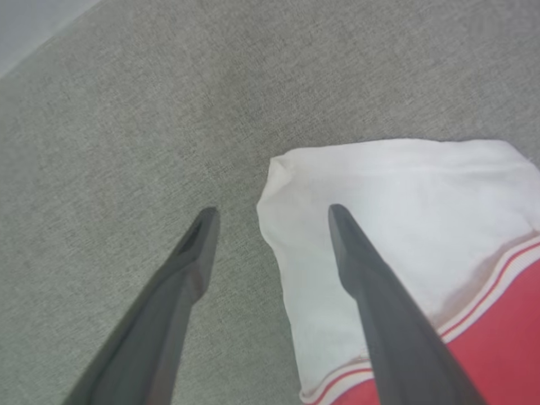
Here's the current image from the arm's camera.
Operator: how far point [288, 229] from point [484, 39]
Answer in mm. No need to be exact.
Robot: 145mm
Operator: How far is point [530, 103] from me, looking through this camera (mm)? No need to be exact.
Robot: 133mm
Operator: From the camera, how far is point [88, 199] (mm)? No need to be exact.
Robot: 159mm
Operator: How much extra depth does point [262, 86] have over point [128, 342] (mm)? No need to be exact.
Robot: 80mm
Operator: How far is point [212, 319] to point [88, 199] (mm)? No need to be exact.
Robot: 97mm
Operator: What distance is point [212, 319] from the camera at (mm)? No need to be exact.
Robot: 159mm
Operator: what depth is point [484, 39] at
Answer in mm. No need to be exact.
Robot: 131mm
